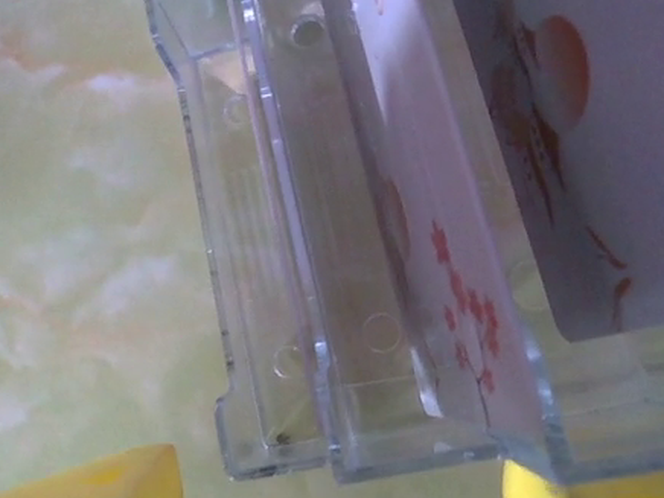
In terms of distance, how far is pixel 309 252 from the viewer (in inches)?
5.25

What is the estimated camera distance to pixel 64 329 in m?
0.148

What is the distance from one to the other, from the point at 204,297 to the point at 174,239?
0.017 meters

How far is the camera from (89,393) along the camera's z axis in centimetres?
14.3

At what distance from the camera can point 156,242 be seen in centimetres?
14.6

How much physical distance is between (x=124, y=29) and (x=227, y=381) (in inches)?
3.87

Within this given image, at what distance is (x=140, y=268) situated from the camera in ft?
0.477

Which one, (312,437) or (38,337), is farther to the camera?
(38,337)

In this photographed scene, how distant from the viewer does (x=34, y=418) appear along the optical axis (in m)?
0.146

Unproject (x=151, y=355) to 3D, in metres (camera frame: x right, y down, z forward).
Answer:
(-0.043, 0.025, 0.141)

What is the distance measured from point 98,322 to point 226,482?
5.0 cm

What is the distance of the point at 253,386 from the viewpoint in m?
0.133

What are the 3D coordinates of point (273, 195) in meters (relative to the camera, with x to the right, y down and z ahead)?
(-0.014, -0.012, 0.138)

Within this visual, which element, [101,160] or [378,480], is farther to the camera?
[101,160]

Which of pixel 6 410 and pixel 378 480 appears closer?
pixel 378 480

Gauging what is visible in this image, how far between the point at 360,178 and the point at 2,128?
104mm

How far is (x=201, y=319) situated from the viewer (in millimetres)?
140

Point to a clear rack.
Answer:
(282,372)
